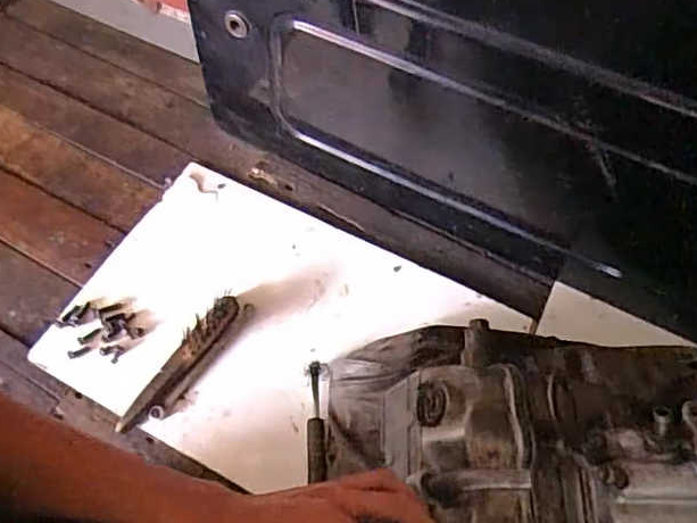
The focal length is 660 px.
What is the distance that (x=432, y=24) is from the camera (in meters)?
0.660

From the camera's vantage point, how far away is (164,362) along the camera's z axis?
2.559 feet

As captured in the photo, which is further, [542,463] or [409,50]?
[409,50]

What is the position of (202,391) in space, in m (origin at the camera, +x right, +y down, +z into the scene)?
(-0.170, 0.152, 0.759)

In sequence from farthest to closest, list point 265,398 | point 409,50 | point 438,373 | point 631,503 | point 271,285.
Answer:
point 271,285, point 265,398, point 409,50, point 438,373, point 631,503

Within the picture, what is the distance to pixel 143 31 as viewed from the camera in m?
1.054

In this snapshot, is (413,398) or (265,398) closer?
(413,398)

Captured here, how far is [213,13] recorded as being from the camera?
0.788m

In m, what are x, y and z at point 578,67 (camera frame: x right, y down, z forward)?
(0.209, -0.177, 0.621)

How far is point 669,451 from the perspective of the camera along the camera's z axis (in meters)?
0.439

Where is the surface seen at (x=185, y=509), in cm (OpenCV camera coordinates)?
(-10.8, 16.5, 43.2)

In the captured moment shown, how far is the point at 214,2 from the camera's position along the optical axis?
30.45 inches

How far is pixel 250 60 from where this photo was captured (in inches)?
32.57

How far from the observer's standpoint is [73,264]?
0.852 metres

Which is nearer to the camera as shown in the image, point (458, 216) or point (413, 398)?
point (413, 398)

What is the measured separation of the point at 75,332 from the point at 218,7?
1.408ft

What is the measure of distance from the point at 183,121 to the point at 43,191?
23.5 centimetres

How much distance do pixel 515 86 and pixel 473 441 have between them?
37.0 cm

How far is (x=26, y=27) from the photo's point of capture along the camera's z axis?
106.0 centimetres

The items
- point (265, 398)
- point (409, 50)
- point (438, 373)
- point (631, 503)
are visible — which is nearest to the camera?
point (631, 503)

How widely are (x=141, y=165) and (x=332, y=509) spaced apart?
2.185 feet

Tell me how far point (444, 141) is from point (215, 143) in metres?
0.336

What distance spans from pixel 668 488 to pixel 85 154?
0.834 m
